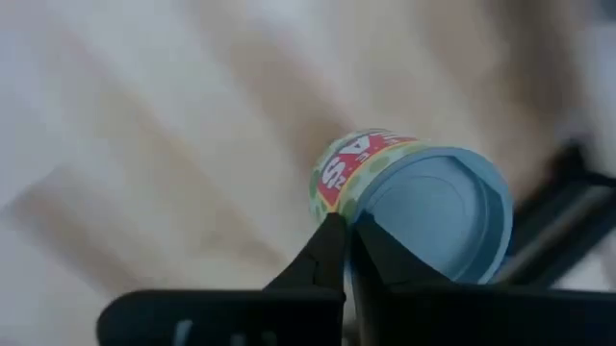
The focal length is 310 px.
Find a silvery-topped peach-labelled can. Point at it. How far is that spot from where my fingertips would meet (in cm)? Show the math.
Where the fingertips would meet: at (338, 227), depth ≈ 10.9 cm
Silvery-topped peach-labelled can: at (430, 190), depth ≈ 11.5 cm
Forward = object depth − fingertip depth = 11.5 − 10.9 = 0.6 cm
Right of the fingertips ≈ 3.5 cm
Down from the fingertips ≈ -1.2 cm
Total distance = √(forward² + right² + down²) = √(0.6² + 3.5² + (-1.2)²) = 3.7 cm
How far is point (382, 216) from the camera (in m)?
0.11
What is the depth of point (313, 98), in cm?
17.5
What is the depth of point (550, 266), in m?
0.23
